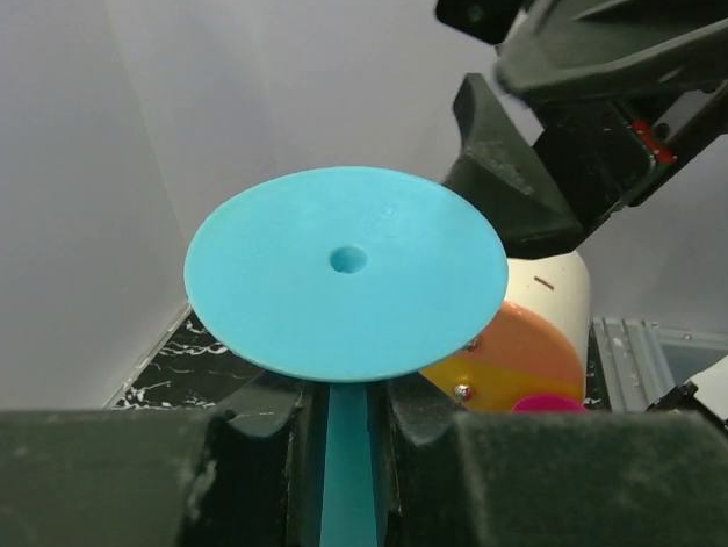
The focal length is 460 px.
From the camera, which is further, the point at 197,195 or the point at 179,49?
the point at 197,195

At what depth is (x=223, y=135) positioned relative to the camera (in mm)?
708

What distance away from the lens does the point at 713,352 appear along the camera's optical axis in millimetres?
681

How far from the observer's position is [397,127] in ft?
2.048

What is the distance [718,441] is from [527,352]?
0.427 meters

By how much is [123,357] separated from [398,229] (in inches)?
30.89

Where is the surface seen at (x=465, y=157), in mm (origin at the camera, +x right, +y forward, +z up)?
(41, 185, 47)

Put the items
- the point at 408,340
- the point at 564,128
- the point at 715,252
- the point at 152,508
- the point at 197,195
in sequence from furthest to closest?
the point at 197,195 → the point at 715,252 → the point at 564,128 → the point at 408,340 → the point at 152,508

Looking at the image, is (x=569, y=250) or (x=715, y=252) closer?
(x=569, y=250)

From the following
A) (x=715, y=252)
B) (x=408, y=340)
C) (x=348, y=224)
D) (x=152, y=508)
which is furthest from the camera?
(x=715, y=252)

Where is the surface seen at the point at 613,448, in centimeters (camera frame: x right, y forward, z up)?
(1.8, 3.3, -1.3)

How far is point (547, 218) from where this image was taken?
178mm

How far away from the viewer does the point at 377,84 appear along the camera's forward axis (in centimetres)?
59.5

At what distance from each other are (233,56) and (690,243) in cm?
68.5

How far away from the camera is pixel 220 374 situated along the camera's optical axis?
2.364ft

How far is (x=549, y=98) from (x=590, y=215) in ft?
0.308

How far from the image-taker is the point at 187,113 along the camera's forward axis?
27.65 inches

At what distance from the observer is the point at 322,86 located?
61.6 centimetres

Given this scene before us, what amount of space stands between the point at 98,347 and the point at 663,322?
89.6 cm

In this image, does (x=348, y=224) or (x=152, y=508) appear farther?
(x=348, y=224)

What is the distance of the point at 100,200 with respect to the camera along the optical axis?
67.7 cm

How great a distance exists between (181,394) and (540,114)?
2.165 ft

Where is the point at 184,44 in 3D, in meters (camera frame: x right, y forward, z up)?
(-0.254, 0.635, 0.323)
